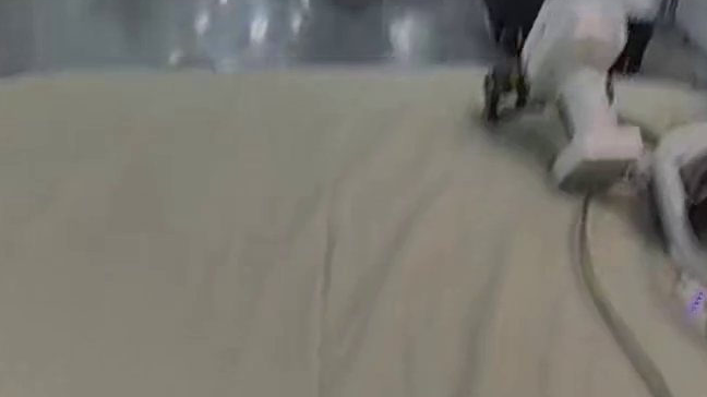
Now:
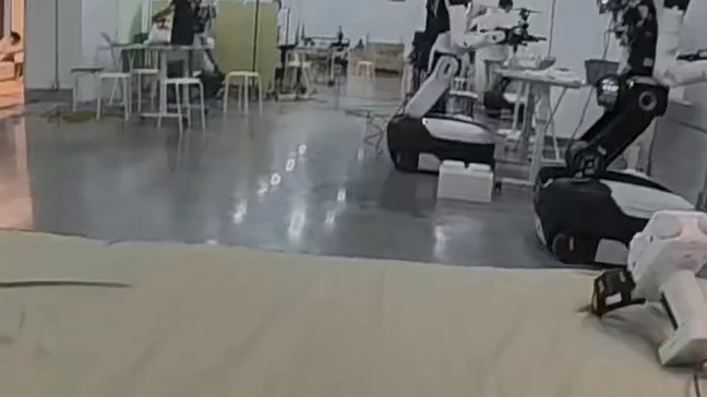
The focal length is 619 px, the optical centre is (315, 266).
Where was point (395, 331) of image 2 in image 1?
[229, 155]
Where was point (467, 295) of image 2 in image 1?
[333, 104]
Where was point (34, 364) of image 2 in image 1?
out of view
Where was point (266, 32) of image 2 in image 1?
out of view
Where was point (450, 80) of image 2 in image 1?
out of view
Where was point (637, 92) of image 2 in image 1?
out of view
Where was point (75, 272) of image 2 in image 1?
out of view
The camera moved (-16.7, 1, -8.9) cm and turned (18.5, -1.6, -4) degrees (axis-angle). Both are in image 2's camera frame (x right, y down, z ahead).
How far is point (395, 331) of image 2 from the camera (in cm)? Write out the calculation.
Match in image 1: (229, 155)
Lens distortion: small
Without the rotation = (229, 155) rotated by (-18.5, 1.6, 4) degrees = (248, 351)
Shift in x = 248 - 395 = -147 px
Pixels from centre = 248 - 315 = -67 px
Depth = (focal length · move right - pixels from centre · move ahead) / shift = (619 · (-16.7) - (-67) · (-8.9)) / (-147) = (-10337.3 - 596.3) / (-147) = -10933.6 / (-147) = 74.4 cm
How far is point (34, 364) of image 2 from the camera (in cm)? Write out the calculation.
Match in image 1: out of view, so can't triangulate
Depth by eye ≈ 59.8 cm
